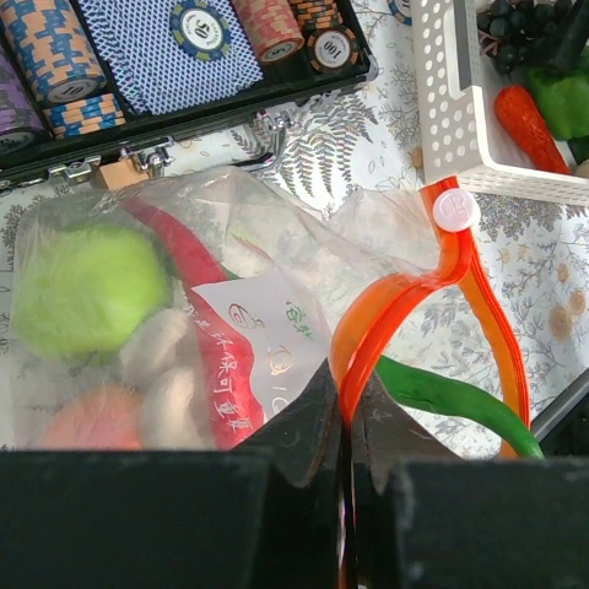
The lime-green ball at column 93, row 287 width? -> roughly 76 millimetres
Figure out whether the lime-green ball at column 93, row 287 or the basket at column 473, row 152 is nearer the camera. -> the lime-green ball
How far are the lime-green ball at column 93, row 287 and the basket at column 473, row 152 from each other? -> roughly 292 millimetres
